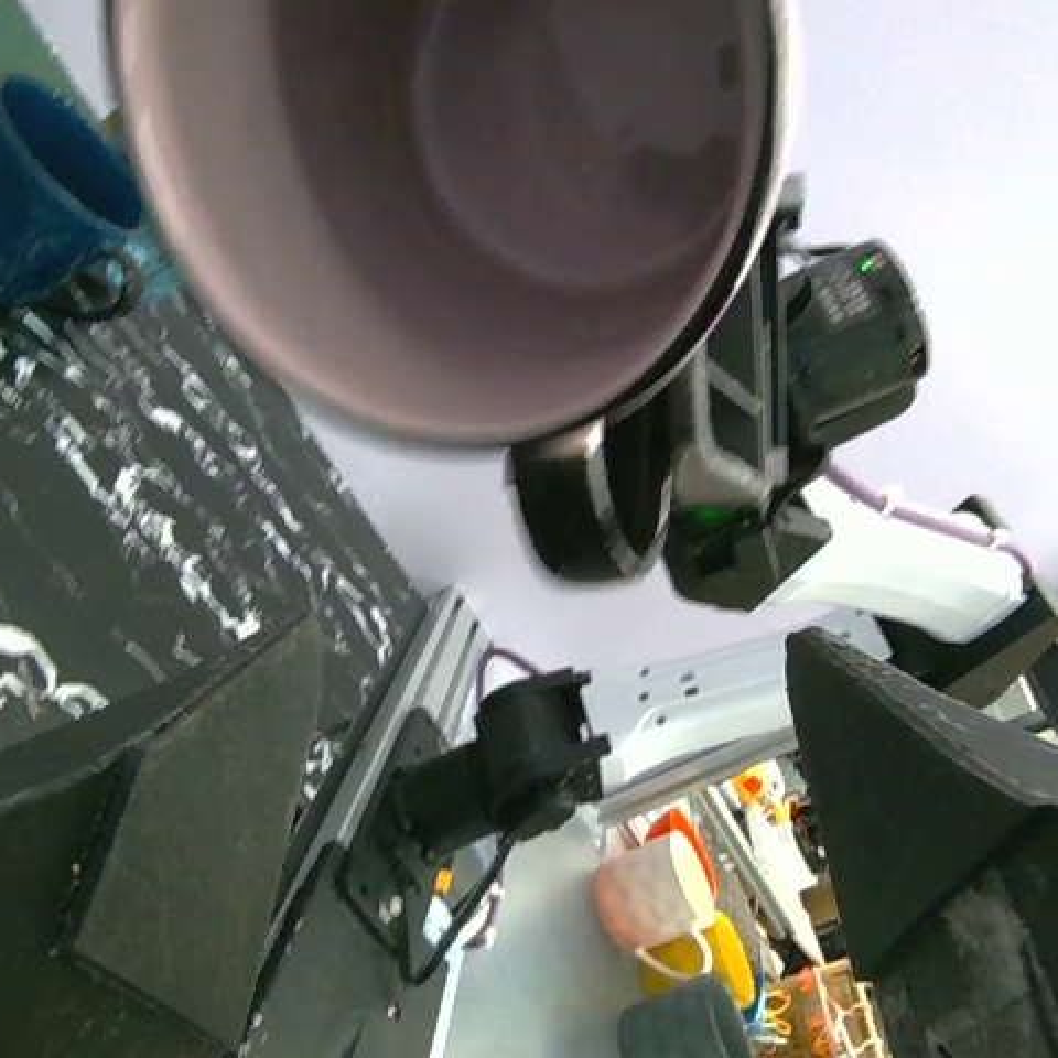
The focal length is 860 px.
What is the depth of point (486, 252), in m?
0.168
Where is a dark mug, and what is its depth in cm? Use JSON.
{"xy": [18, 203], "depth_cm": 41.0}
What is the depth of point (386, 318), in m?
0.146
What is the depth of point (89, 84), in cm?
66.9
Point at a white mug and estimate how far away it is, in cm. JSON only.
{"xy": [655, 898], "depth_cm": 77.6}
